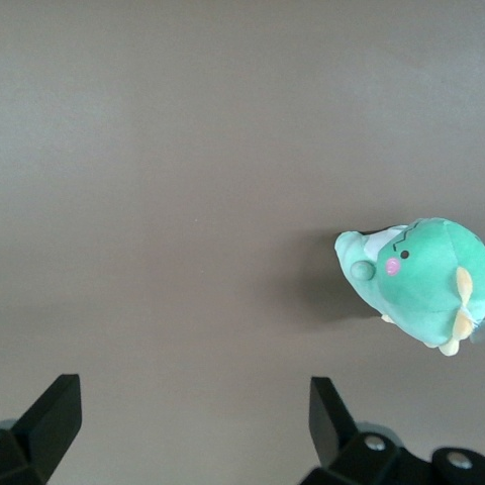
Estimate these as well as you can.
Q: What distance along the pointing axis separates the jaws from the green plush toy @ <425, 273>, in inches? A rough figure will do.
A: About 8 inches, forward only.
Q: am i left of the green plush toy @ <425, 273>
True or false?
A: True
